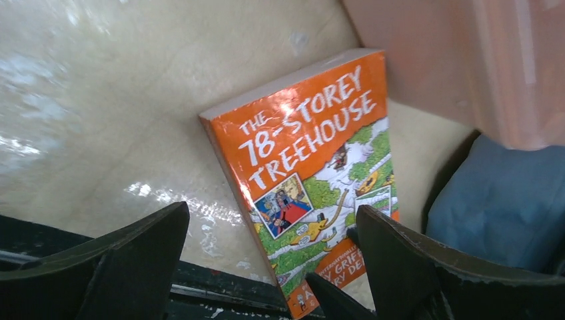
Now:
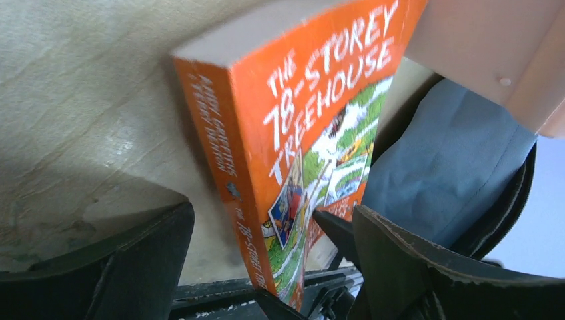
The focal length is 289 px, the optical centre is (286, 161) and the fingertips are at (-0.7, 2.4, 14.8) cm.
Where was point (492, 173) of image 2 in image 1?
[555, 197]
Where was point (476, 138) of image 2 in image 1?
[528, 165]
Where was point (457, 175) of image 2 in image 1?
[518, 203]
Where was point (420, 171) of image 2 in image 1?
[478, 201]
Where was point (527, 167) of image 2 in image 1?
out of view
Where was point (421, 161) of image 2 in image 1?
[477, 191]
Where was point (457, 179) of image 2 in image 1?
[519, 206]
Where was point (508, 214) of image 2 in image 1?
out of view
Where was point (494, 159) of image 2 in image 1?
[553, 184]
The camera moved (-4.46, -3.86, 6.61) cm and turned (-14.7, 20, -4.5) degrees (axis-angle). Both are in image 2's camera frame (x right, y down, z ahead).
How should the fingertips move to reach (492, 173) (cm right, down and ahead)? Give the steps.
Match in image 1: (555, 197)
Lens distortion: small
Without the rotation = (555, 197) rotated by (14.7, -20, 4.5) degrees = (407, 135)
Parallax in x = 407 − 492 = -85 px
Pixels from centre = 407 − 286 = 121 px
Depth = (focal length × move right − pixels from centre × move ahead) / parallax = (289 × (-4.46) − 121 × 6.61) / (-85) = (-1288.94 − 799.81) / (-85) = -2088.75 / (-85) = 24.6 cm
Right of the camera ≈ 17.8 cm
Down from the camera ≈ 1.0 cm
Offset = (right, down, depth) − fingertips = (17.8, 1.0, 24.6) − (-0.7, 2.4, 14.8) = (18.5, -1.4, 9.8) cm
If I closed now, would that point be between the fingertips? no
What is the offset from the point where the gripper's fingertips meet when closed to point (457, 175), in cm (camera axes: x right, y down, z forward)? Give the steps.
Match in image 1: (518, 203)
Lens distortion: small
Without the rotation = (518, 203) rotated by (14.7, -20, 4.5) degrees = (382, 138)
Parallax in x = 382 − 457 = -75 px
Pixels from centre = 382 − 286 = 96 px
Depth = (focal length × move right − pixels from centre × move ahead) / parallax = (289 × (-4.46) − 96 × 6.61) / (-75) = (-1288.94 − 634.56) / (-75) = -1923.5 / (-75) = 25.6 cm
Right of the camera ≈ 15.3 cm
Down from the camera ≈ 1.3 cm
Offset = (right, down, depth) − fingertips = (15.3, 1.3, 25.6) − (-0.7, 2.4, 14.8) = (16.0, -1.1, 10.8) cm
If I closed now, would that point be between the fingertips? no
